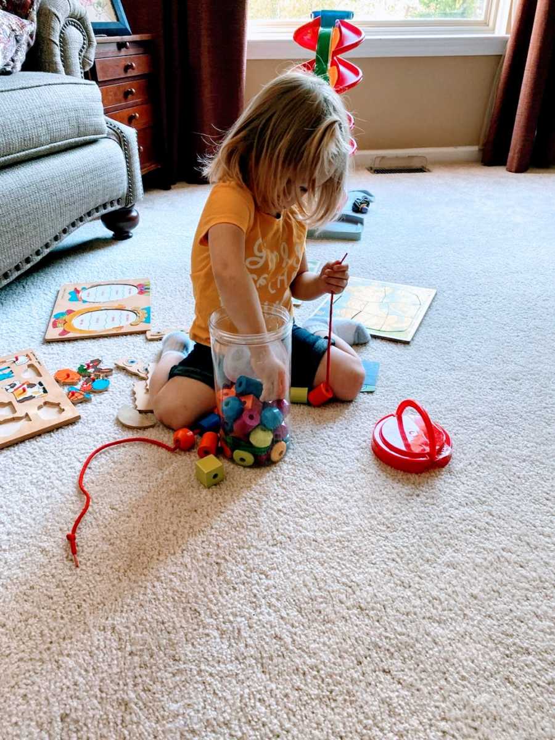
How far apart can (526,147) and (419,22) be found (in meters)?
0.75

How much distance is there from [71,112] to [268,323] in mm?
846

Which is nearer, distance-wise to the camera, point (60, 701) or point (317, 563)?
point (60, 701)

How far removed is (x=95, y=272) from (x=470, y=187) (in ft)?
5.08

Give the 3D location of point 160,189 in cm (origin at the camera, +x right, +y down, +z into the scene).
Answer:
(-46, -71, 222)

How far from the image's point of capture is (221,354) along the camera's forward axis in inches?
32.5

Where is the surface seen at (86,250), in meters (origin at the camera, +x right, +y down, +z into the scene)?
(-0.53, -0.33, 1.58)

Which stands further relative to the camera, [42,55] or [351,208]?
[351,208]

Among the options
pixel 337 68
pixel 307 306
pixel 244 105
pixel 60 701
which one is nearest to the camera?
pixel 60 701

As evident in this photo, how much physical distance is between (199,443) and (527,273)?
1042 millimetres

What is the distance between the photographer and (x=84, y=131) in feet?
4.63

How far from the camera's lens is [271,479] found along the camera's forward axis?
80 cm

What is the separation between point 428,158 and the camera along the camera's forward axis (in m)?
2.67

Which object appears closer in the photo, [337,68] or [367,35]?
[337,68]

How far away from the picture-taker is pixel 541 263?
1529 mm

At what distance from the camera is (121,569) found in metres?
0.66

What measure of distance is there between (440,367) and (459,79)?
202 cm

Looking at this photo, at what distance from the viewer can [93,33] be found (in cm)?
166

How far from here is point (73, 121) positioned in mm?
1348

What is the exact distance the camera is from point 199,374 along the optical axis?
916 millimetres

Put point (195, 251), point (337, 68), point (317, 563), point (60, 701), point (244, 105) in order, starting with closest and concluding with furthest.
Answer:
point (60, 701), point (317, 563), point (195, 251), point (337, 68), point (244, 105)

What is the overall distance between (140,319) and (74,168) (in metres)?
0.45

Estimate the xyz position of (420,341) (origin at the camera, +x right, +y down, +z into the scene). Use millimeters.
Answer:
(293, -59, 1164)
